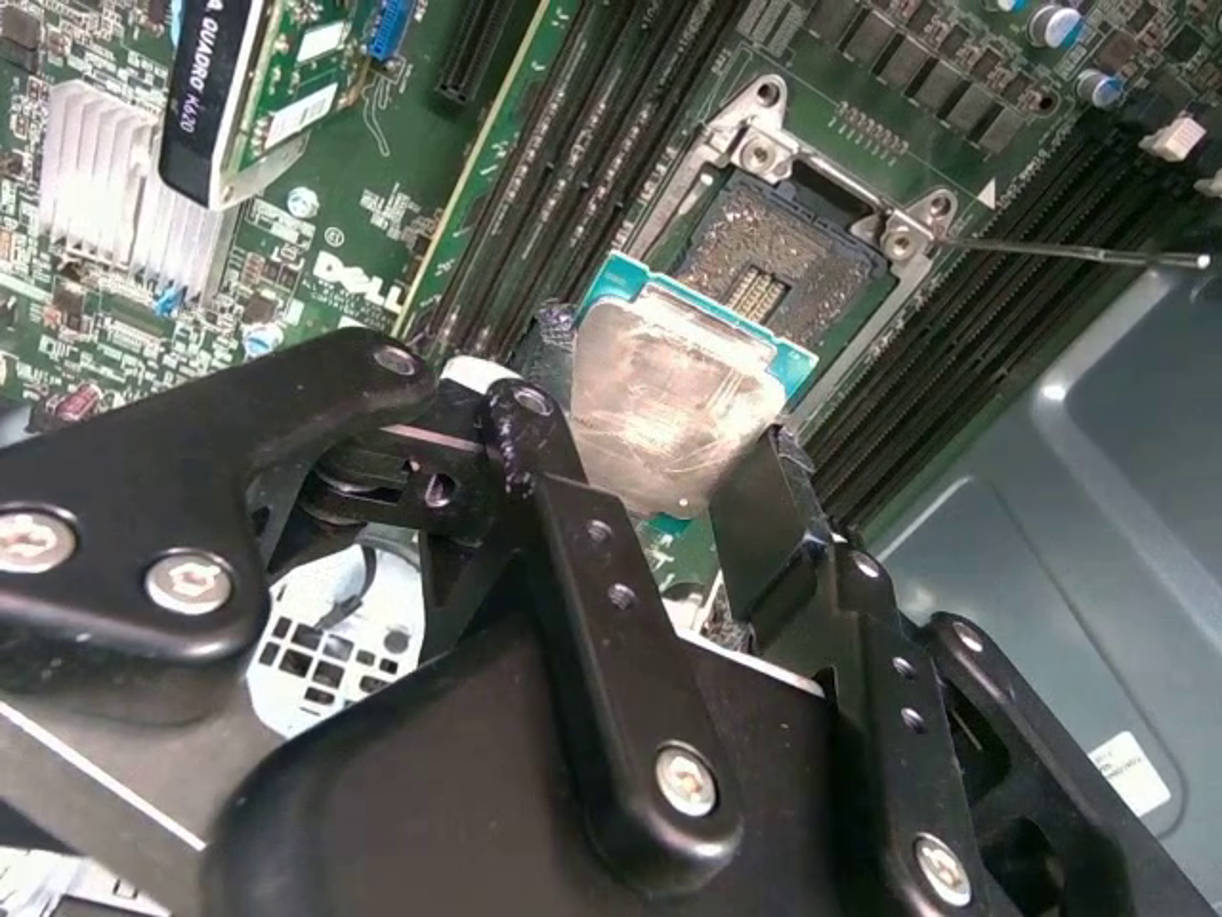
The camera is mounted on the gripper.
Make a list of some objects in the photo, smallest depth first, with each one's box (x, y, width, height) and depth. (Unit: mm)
black memory slot: [435, 0, 81, 105]; 175 mm
black memory slot: [495, 4, 204, 348]; 182 mm
silver heatsink: [40, 80, 191, 216]; 193 mm
green motherboard: [0, 0, 1222, 430]; 198 mm
black memory slot: [422, 0, 221, 352]; 209 mm
black memory slot: [808, 126, 387, 399]; 219 mm

